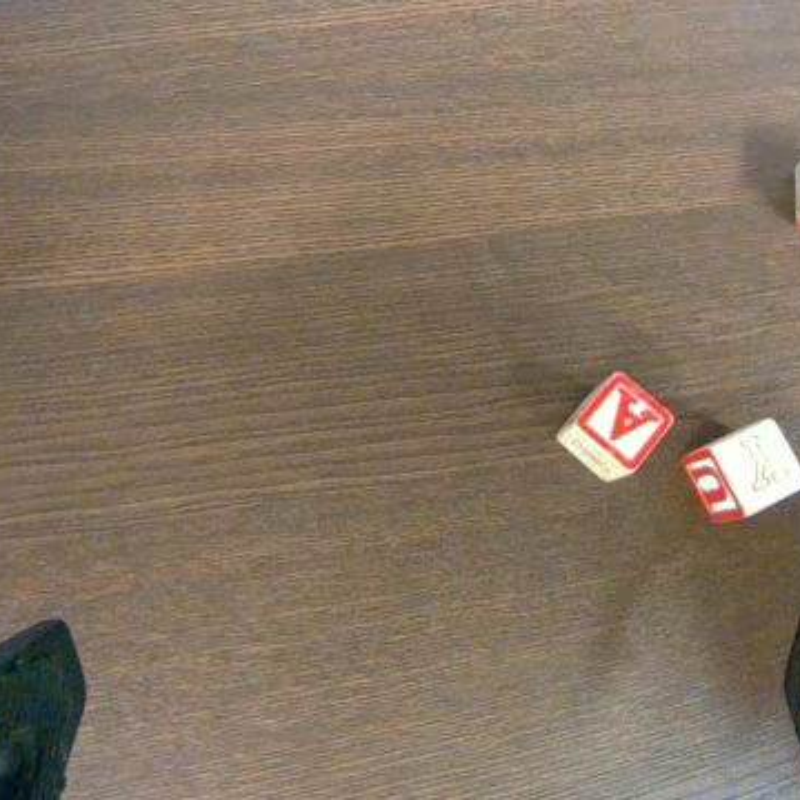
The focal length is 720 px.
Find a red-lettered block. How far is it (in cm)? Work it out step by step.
Position in the image: (612, 432)
Edge pixels: (584, 465), (645, 394)
Size in pixels = √((645 - 584)² + (465 - 394)²) = 94 px
Actual size ≈ 3.8 cm
Depth = focal length × actual size / size in pixels = 720 × 3.8 / 94 = 29.1 cm
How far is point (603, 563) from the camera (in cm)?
29.8
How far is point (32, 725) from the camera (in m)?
0.08
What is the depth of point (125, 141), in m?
0.32
